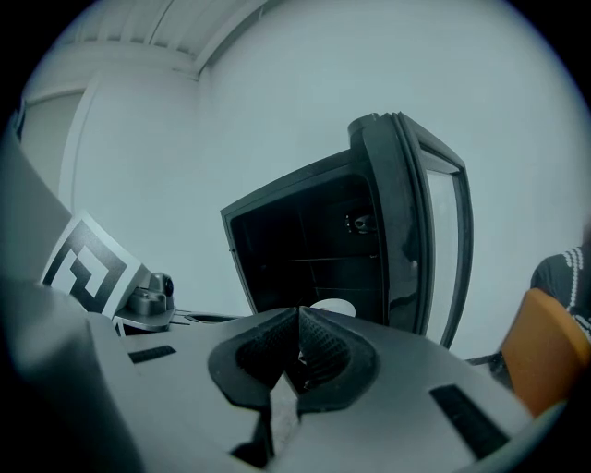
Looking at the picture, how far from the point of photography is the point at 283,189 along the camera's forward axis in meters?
0.225

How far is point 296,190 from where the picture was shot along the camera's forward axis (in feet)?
0.699

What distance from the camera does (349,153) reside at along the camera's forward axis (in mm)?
159

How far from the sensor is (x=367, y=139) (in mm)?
113

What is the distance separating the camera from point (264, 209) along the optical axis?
0.946 feet

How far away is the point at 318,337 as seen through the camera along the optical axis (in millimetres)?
78

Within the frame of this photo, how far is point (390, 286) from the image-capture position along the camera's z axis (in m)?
0.139

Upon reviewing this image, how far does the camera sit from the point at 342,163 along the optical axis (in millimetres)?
167

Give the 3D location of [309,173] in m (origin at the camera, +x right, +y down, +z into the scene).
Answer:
(0.019, -0.094, 0.194)

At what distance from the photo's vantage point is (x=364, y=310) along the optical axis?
1.684 ft
